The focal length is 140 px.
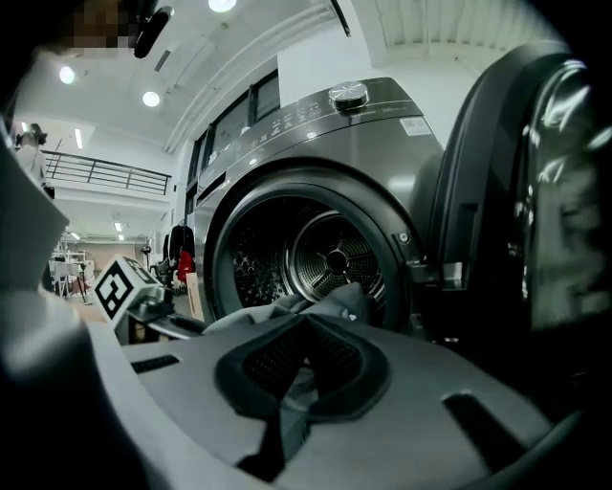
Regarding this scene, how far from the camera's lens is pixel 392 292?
16.1cm

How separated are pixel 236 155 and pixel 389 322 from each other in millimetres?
417

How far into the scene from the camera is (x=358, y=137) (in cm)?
16.8

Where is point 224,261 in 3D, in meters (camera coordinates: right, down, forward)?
(-0.210, 0.050, 0.339)

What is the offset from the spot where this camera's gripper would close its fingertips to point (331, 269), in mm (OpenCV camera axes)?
(127, 77, 565)

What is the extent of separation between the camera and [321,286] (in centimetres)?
69.0

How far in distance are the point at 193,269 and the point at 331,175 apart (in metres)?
3.23

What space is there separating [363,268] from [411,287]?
1.580ft

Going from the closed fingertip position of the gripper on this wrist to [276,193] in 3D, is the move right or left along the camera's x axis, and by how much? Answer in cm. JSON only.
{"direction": "left", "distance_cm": 4.5}

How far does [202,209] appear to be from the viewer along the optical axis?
346 millimetres

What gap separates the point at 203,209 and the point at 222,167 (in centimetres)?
12.6

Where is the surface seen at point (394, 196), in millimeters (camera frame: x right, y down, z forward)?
(105, -54, 152)

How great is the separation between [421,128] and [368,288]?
593 millimetres

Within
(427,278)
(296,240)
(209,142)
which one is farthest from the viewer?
(209,142)

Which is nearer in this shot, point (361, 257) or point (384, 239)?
point (384, 239)

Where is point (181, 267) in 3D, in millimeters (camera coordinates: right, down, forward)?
(-2352, 478, 2197)

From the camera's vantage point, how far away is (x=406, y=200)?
14.6 cm

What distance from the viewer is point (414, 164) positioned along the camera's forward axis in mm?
141

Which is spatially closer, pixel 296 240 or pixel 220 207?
pixel 220 207

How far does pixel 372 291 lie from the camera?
1.897 feet

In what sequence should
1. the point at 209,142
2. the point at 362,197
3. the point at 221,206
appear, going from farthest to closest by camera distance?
the point at 209,142 > the point at 221,206 > the point at 362,197

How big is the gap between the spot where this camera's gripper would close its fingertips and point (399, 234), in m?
0.14

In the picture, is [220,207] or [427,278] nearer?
[427,278]

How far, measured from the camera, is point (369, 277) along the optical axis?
1.941 feet

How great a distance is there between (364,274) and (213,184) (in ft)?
2.10

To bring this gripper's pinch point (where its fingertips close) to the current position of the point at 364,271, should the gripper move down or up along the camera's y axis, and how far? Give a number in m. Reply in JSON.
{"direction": "down", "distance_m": 0.076}

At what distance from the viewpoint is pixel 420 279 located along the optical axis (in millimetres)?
118
